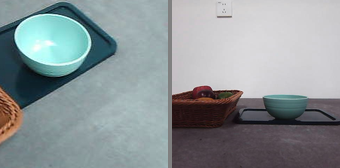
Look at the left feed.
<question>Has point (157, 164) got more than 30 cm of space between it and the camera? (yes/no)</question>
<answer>Yes.</answer>
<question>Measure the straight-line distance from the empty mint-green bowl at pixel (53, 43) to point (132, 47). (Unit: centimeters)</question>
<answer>15.6</answer>
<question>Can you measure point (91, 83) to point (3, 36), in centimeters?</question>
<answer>18.1</answer>
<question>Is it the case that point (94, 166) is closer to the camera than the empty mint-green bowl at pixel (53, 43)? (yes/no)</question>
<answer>Yes.</answer>
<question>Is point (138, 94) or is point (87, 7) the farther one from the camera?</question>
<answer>point (87, 7)</answer>
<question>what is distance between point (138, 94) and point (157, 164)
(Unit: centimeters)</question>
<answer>13.7</answer>
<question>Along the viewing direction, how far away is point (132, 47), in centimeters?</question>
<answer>66.9</answer>
